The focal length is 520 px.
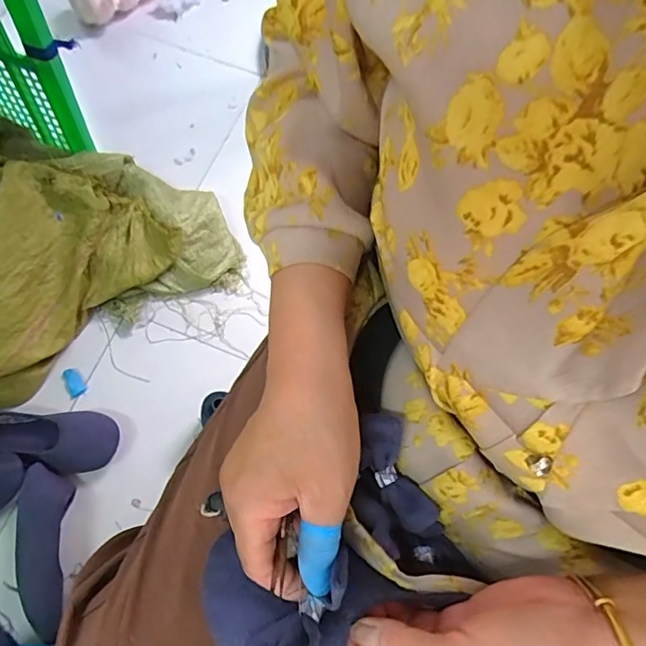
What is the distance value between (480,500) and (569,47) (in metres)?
0.21

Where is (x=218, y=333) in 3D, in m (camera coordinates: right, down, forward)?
(-0.189, 0.022, 0.909)

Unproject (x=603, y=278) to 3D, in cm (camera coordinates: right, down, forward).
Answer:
(9.0, -1.3, 18.9)

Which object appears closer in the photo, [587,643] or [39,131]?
[587,643]

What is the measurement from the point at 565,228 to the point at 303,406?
13.3 centimetres

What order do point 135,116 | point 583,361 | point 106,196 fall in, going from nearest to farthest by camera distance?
1. point 583,361
2. point 106,196
3. point 135,116

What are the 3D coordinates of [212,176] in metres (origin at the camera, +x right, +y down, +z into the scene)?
(-0.235, -0.296, 1.099)

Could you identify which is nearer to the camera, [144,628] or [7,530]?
[144,628]

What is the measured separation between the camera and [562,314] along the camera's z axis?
19.6 cm

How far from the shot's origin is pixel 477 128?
200 millimetres

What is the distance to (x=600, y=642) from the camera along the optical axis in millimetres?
224

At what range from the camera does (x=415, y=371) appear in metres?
0.33

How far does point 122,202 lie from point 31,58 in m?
0.25

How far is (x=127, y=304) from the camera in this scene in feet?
2.95

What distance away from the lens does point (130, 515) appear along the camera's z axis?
752mm

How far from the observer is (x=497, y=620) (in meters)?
0.24

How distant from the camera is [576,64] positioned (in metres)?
0.19

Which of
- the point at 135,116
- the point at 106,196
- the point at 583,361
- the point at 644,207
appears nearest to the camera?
the point at 644,207

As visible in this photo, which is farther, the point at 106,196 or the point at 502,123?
the point at 106,196

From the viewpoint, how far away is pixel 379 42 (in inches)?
8.60

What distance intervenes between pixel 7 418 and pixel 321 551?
715mm

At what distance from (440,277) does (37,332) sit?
0.78 meters
